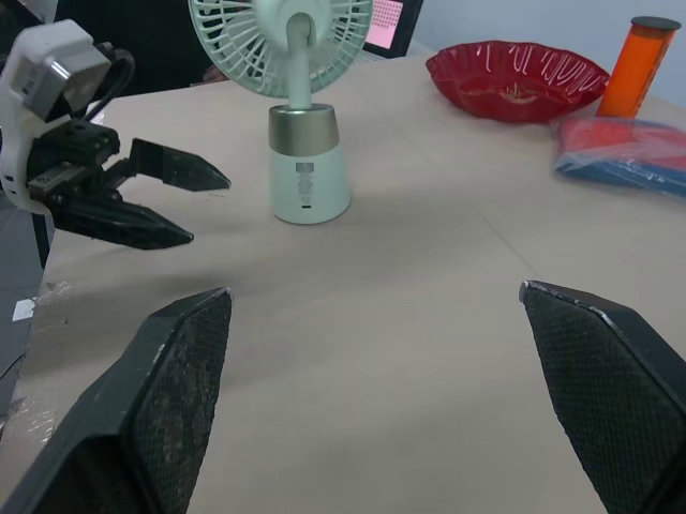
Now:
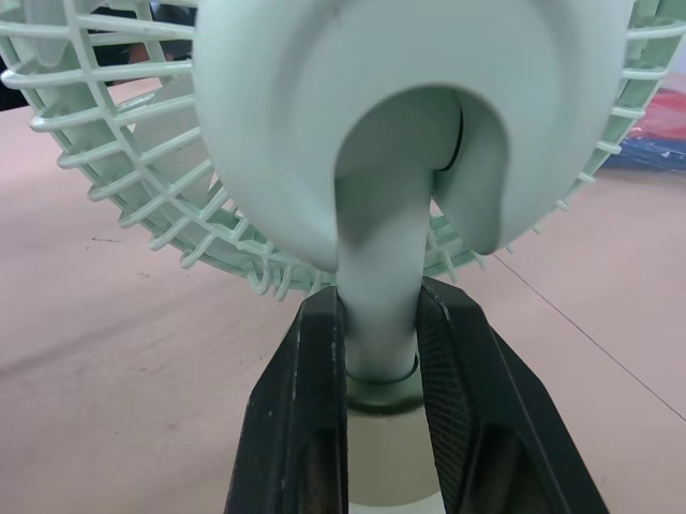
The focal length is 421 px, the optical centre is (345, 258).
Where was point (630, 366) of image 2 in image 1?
hidden
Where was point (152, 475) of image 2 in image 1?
[260, 333]
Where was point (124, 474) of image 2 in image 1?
[242, 330]
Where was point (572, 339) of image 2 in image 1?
hidden
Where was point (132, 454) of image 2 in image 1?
[246, 320]
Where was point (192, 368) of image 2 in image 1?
[284, 279]
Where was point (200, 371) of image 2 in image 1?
[290, 281]
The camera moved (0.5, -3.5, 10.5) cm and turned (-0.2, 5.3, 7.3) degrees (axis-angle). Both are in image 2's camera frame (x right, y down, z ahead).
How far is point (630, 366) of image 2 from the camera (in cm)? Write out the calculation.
Same point in image 1: hidden, so can't triangulate
Depth ≈ 20.8 cm
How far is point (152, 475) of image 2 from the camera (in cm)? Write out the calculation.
Same point in image 1: (260, 333)
Lens distortion: small
Without the rotation = (260, 333) rotated by (0.2, -5.3, -7.3) degrees = (229, 346)
Disparity in y = 346 - 475 = -129 px
Pixels from centre = 346 - 258 = 88 px
Depth = (focal length × move down - pixels from centre × move ahead) / disparity = (421 × (-3.5) - 88 × 10.5) / (-129) = (-1473.5 - 924) / (-129) = -2397.5 / (-129) = 18.6 cm
